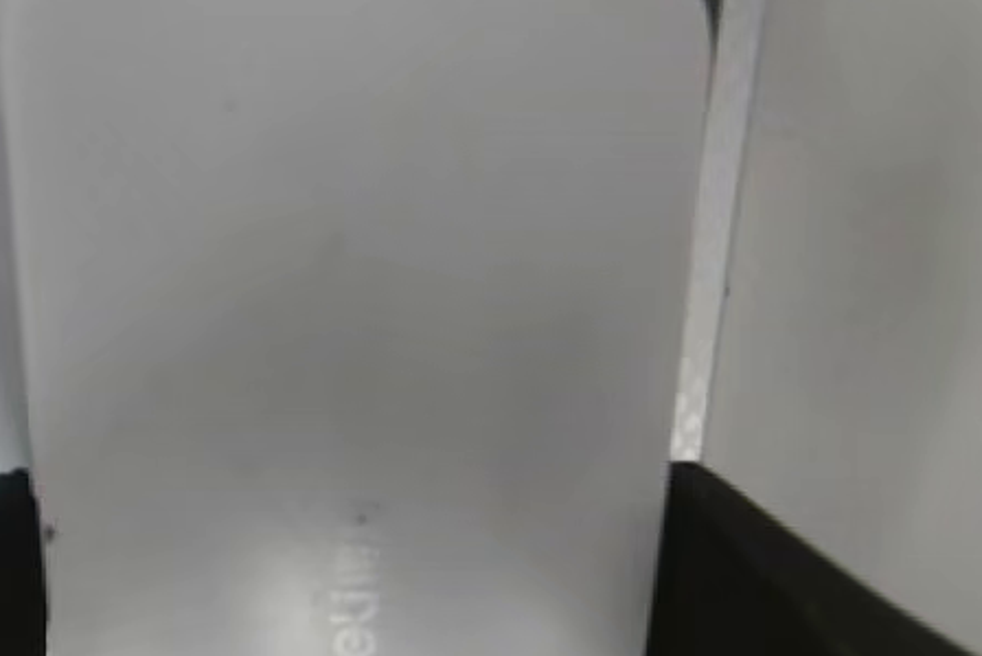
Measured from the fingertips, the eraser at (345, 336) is 3.0 cm away.
